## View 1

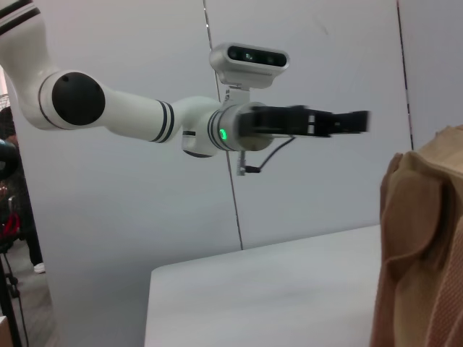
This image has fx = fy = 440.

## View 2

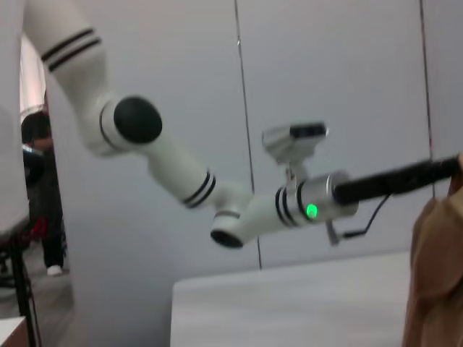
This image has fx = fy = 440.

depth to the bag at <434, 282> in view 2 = 33.5 centimetres.
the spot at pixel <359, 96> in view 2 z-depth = 93.7 centimetres.
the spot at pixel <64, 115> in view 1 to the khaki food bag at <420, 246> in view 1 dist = 37.5 centimetres.
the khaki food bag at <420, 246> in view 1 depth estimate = 29.6 centimetres.
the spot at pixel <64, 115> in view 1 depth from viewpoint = 47.7 centimetres.
